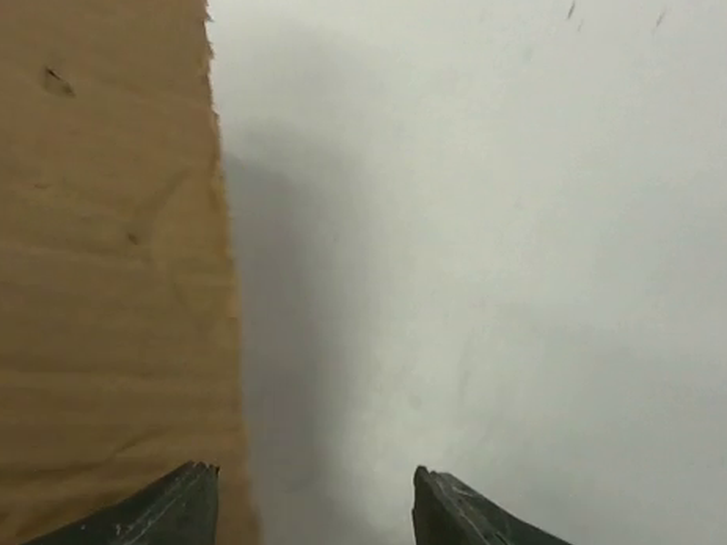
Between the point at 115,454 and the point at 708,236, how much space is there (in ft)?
0.79

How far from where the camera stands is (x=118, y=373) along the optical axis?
0.465ft

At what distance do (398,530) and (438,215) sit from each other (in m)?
0.14

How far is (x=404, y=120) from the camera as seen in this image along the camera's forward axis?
303mm

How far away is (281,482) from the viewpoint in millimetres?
255

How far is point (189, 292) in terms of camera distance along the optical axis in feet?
0.54

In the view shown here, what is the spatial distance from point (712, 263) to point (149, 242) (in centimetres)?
22.0

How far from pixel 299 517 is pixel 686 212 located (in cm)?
20.4

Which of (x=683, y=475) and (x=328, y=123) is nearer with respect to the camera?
(x=683, y=475)

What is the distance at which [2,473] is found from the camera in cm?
11.6

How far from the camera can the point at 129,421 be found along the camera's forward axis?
5.55 inches

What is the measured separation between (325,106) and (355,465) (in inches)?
6.86

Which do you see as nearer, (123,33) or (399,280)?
(123,33)

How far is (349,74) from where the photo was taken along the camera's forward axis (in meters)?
0.32

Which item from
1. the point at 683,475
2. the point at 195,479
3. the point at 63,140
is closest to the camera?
the point at 195,479

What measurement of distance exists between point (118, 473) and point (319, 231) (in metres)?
0.17

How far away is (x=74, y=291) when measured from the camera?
0.14 meters

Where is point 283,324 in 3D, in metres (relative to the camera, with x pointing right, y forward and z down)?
(-0.036, 0.278, 0.024)

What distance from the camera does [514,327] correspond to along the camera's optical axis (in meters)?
0.26

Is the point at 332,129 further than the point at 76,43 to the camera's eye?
Yes

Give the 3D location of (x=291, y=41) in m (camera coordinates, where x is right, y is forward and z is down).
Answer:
(-0.039, 0.329, -0.122)

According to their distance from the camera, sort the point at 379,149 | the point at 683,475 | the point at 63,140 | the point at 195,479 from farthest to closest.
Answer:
the point at 379,149 > the point at 683,475 > the point at 63,140 > the point at 195,479

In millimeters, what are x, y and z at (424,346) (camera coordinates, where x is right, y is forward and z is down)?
(26, 265, 32)
